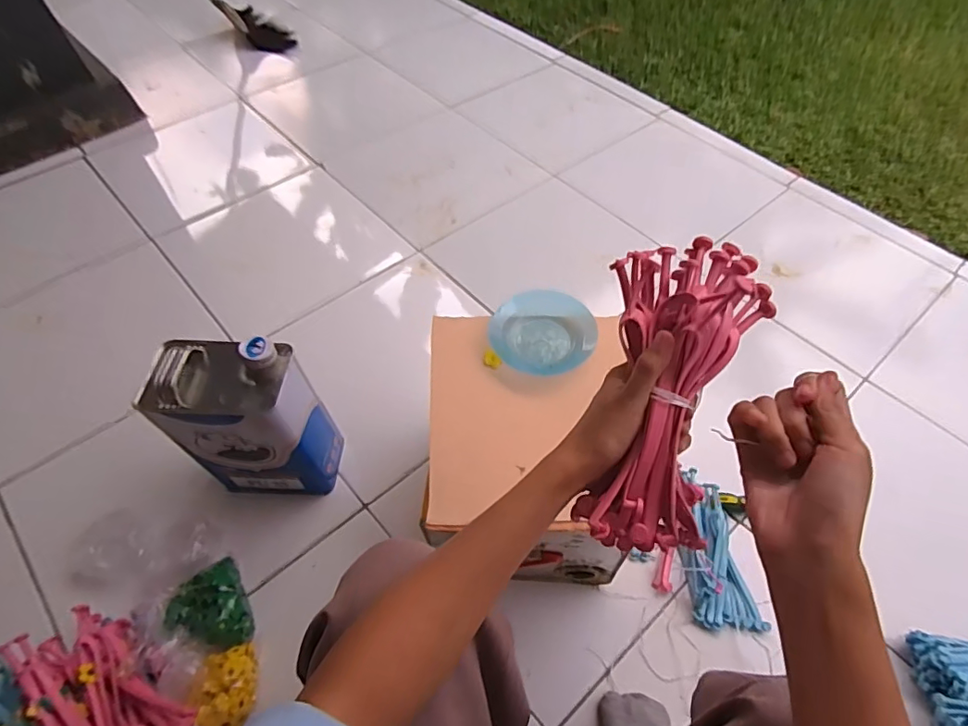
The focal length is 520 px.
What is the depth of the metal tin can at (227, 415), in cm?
71.8
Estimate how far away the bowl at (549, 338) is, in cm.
63.8
